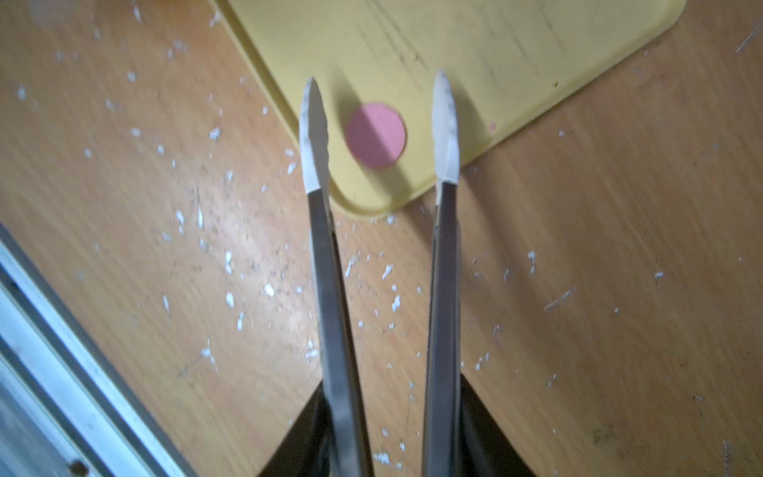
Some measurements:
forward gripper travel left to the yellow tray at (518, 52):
174 mm.
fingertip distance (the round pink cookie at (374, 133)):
157 mm.
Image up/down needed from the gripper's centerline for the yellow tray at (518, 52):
Up.
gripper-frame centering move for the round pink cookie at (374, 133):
Left by 10 mm; up by 63 mm.
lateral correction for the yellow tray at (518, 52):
Right by 96 mm.
